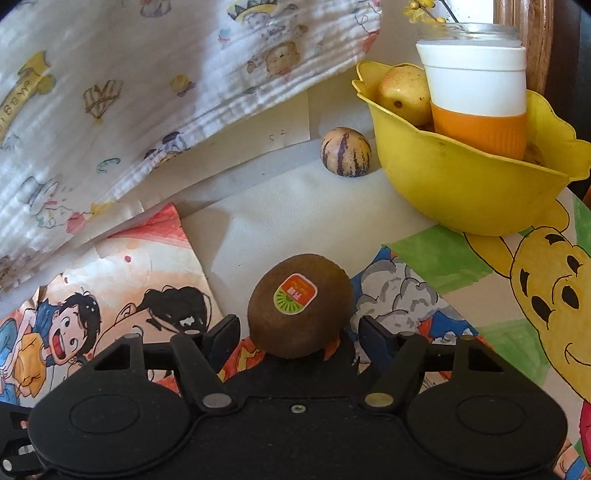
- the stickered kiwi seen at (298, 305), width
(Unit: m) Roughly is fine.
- Just about 0.06m.
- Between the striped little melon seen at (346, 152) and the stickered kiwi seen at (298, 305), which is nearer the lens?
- The stickered kiwi is closer to the camera.
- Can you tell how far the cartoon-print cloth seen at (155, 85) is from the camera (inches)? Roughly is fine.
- Looks like 6in.
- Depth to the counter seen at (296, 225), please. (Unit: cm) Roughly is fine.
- I'd estimate 23cm.
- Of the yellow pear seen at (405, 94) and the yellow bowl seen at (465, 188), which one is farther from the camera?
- I'd go with the yellow pear.
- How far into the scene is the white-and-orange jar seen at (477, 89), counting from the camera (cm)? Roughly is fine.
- About 12cm.
